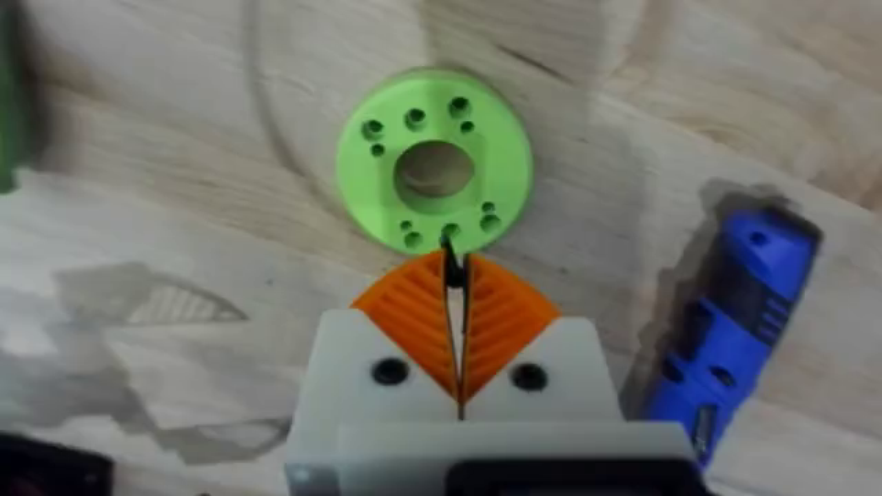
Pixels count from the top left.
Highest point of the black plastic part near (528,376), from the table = 14.6 cm.
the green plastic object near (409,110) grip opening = 8.7 cm.
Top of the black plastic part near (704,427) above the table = 4.4 cm.
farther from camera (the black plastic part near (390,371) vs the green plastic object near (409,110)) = The green plastic object.
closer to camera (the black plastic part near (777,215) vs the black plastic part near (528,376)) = The black plastic part near (528,376).
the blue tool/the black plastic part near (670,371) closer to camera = The blue tool.
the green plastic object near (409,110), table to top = 2.1 cm.
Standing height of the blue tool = 4.2 cm.
